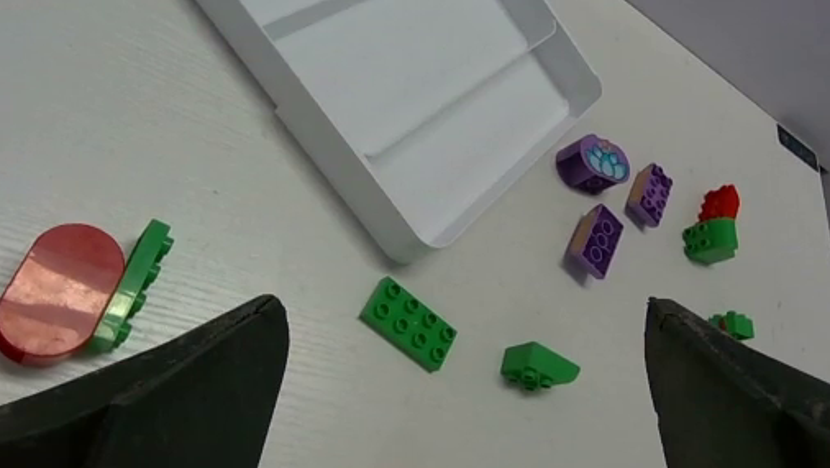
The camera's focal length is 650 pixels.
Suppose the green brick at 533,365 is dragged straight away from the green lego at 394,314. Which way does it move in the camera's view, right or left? right
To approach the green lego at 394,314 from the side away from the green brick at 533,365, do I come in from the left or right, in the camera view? left
